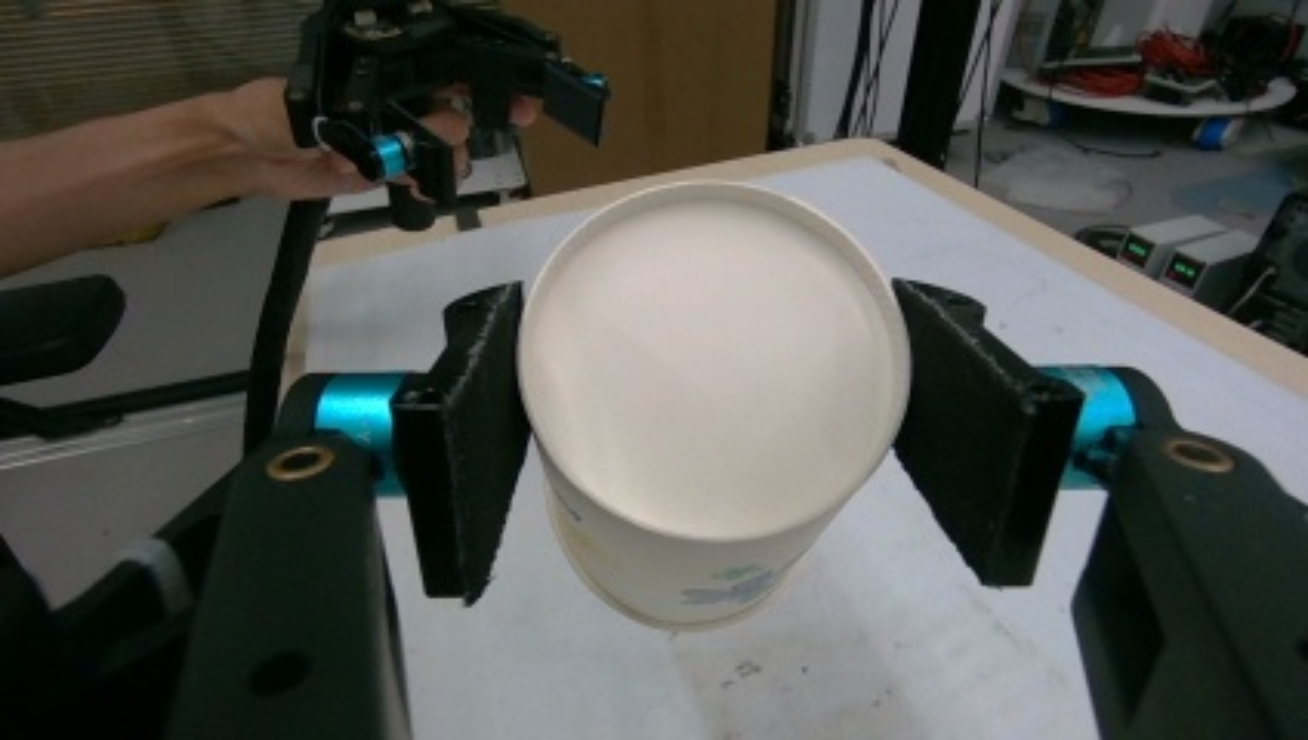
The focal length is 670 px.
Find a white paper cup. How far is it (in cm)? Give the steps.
Location: (701, 405)
Edges: (545, 266), (838, 508)
Size in pixels = sqrt((838 - 545)^2 + (508 - 266)^2) = 380 px
Physical size: about 5.3 cm
Depth = focal length * physical size / size in pixels = 670 * 5.3 / 380 = 9.3 cm
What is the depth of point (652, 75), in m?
1.797
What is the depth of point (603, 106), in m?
0.300
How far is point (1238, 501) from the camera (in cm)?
6.3
